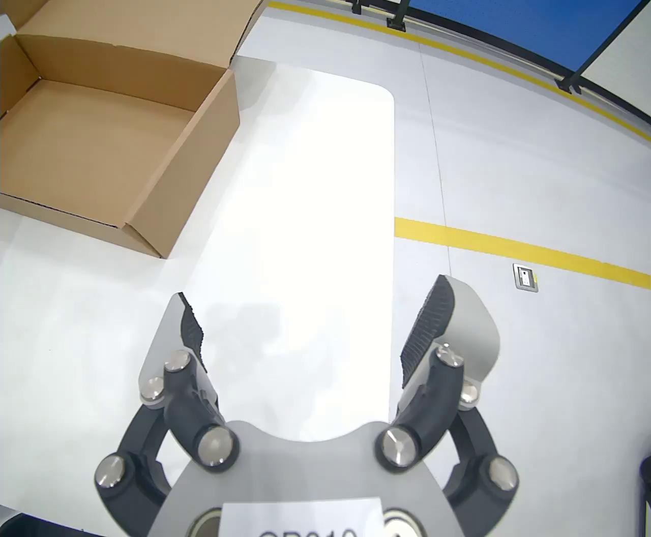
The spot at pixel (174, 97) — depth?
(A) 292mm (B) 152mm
(A) 292mm
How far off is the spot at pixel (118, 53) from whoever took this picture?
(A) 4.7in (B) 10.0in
(B) 10.0in
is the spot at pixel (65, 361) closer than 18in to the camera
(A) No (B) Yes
(B) Yes
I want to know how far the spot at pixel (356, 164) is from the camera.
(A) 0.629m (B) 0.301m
(B) 0.301m
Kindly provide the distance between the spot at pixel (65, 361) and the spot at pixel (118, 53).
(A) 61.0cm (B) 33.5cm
(B) 33.5cm
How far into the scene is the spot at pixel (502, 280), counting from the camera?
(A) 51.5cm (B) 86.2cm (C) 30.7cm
(B) 86.2cm
